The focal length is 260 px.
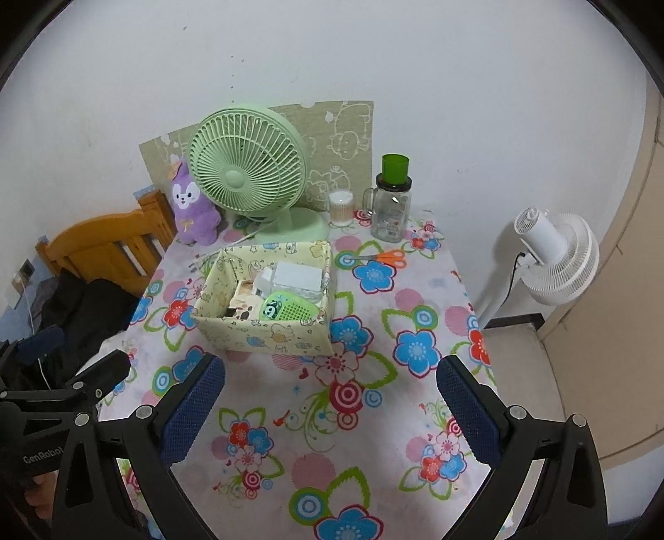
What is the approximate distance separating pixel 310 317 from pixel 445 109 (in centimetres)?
53.6

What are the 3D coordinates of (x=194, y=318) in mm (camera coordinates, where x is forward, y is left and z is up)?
(327, 194, -49)

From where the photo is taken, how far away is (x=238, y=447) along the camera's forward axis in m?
0.292

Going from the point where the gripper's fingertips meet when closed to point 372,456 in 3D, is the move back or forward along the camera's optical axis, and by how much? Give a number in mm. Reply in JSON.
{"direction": "forward", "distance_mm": 150}

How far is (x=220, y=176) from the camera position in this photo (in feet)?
1.166

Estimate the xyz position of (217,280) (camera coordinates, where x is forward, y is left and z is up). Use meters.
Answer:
(0.397, 0.188, 0.007)

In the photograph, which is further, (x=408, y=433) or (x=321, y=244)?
(x=321, y=244)

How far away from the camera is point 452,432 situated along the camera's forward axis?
0.937ft

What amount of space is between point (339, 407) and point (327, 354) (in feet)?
0.266

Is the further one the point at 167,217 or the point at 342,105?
the point at 167,217

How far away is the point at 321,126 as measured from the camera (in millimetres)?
488

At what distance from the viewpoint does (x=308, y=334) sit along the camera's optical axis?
32.3cm

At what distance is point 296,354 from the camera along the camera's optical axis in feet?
1.229

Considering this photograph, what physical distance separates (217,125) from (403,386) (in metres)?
0.473

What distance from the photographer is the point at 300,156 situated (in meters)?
0.346

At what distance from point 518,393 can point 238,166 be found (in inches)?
55.58

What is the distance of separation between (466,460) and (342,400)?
20.6 cm

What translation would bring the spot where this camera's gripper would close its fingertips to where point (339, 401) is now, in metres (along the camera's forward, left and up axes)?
(0.207, -0.012, -0.129)

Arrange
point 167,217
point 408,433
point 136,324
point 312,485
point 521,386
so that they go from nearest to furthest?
point 312,485
point 408,433
point 136,324
point 167,217
point 521,386

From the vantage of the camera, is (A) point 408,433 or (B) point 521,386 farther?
(B) point 521,386

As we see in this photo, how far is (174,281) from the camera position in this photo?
518 mm

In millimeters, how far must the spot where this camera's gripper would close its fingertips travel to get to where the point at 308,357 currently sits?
271

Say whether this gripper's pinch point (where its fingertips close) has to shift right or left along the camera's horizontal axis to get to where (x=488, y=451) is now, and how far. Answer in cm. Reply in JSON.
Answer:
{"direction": "right", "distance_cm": 5.0}

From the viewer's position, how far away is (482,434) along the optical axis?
0.063m

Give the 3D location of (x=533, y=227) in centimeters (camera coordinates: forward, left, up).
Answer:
(47.7, -50.8, 14.3)

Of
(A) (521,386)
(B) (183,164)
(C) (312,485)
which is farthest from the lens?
(A) (521,386)

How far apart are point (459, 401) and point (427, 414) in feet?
0.913
